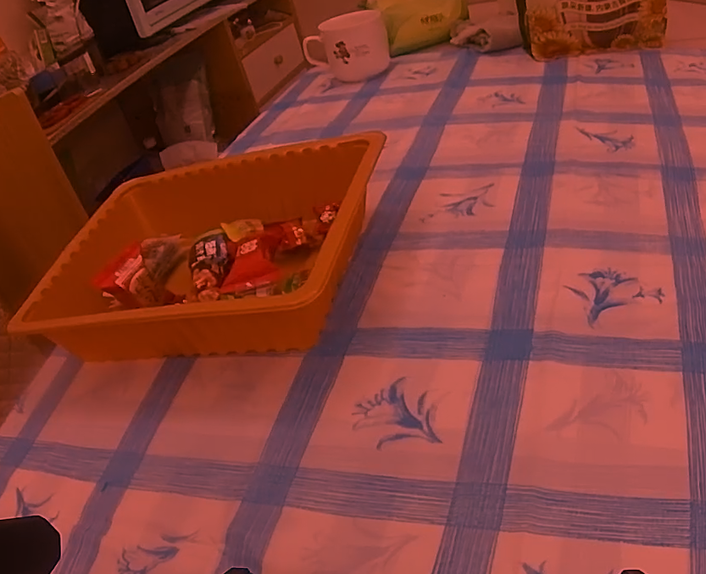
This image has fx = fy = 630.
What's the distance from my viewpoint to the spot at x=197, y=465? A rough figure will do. 14 in
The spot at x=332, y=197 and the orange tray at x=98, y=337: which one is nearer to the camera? the orange tray at x=98, y=337
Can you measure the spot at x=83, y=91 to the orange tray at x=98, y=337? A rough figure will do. 33 in
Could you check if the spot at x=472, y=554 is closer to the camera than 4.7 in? no
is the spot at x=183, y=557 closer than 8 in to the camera no
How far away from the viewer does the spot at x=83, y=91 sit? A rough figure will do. 43 in
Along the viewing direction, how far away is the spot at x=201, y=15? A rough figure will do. 53 in
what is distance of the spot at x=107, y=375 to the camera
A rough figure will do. 18 in
